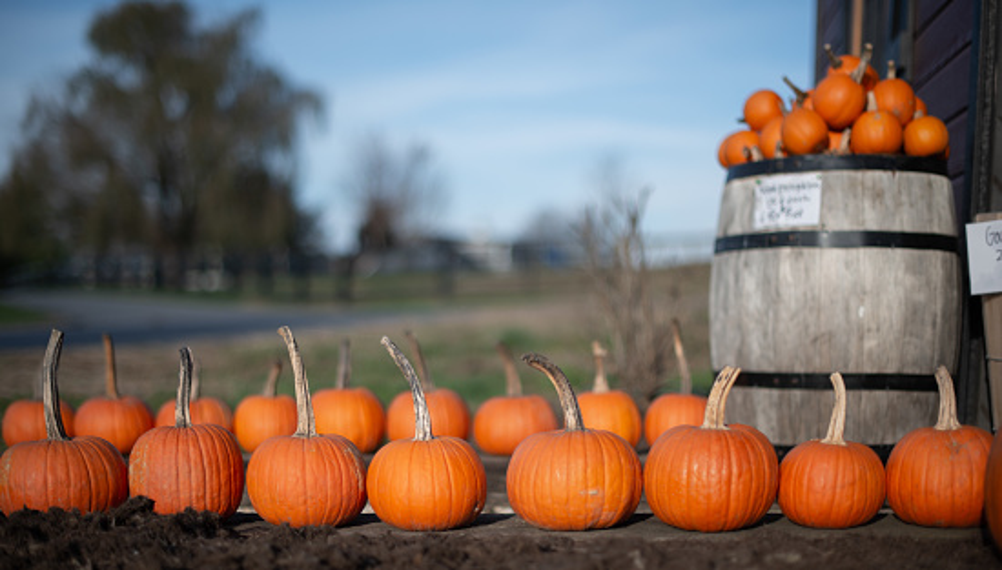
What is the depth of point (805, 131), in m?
3.473
